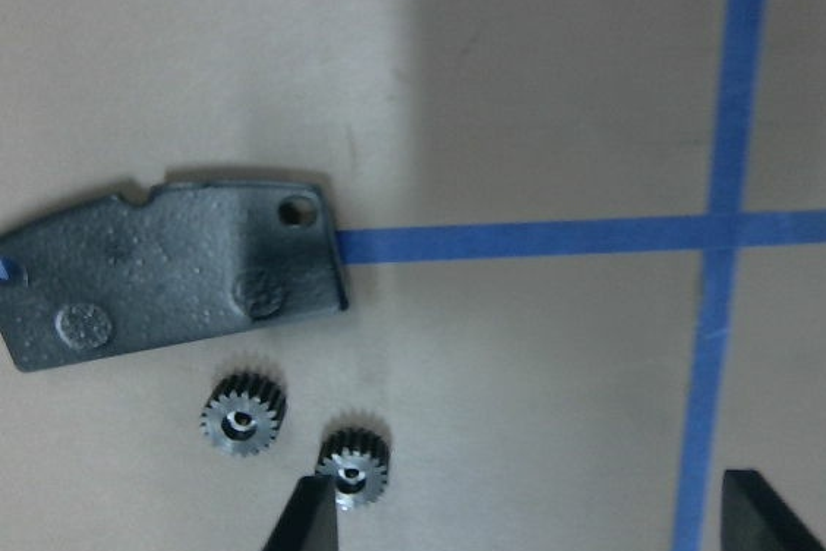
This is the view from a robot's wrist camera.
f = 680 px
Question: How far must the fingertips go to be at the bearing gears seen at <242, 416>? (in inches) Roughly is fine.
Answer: 3 in

